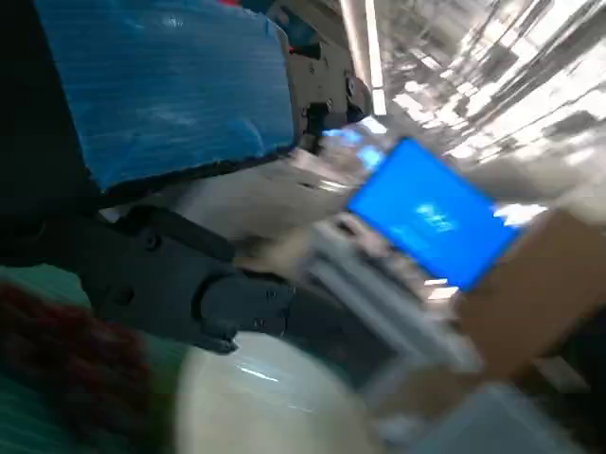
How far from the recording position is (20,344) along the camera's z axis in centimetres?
26.8

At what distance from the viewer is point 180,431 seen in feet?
0.878

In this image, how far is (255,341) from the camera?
428 millimetres

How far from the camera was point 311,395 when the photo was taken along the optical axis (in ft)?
1.519
